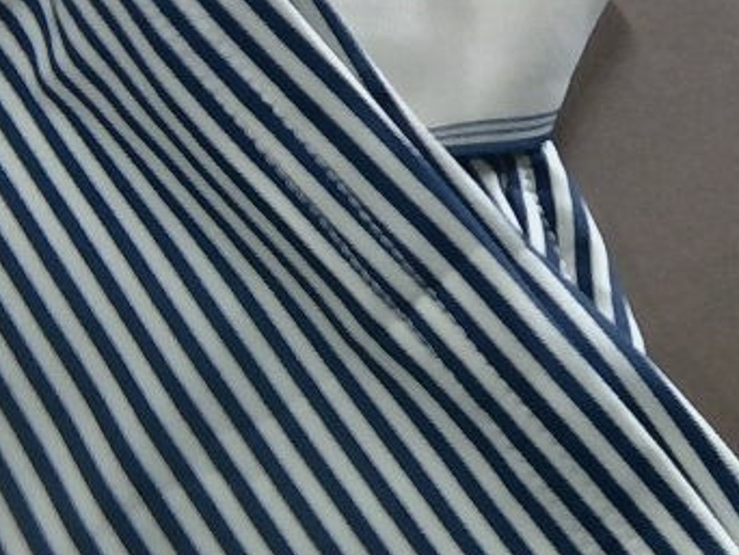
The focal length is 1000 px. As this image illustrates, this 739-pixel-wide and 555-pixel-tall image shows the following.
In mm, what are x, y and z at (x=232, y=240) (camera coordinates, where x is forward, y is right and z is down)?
(182, -24, -7)

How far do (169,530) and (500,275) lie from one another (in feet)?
0.22

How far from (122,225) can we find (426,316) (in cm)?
6.0

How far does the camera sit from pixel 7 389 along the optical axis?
181mm

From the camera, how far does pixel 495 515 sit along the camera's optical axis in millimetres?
161

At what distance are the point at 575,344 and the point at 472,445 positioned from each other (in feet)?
0.08

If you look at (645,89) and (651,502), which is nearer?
(651,502)

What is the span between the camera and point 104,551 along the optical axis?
16.9 centimetres

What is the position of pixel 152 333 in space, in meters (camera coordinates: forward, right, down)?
(0.180, -0.037, 0.010)

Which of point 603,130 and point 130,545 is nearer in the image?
point 130,545

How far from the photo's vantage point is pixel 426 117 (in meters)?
0.18

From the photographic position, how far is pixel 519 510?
0.16 metres

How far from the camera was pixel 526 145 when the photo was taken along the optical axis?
0.18 meters

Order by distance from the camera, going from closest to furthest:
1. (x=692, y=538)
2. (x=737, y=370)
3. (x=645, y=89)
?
(x=692, y=538)
(x=737, y=370)
(x=645, y=89)

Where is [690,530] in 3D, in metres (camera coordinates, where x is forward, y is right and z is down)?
(0.152, 0.050, 0.040)

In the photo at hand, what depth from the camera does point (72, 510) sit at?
0.17m

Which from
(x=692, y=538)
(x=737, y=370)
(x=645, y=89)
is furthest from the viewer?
(x=645, y=89)

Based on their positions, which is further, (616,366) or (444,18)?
(444,18)

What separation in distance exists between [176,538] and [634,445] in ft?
0.25

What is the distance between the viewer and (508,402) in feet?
0.53

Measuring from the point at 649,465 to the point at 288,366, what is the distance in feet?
0.21

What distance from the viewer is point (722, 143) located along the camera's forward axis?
18.8cm

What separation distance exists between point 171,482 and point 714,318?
0.323 ft
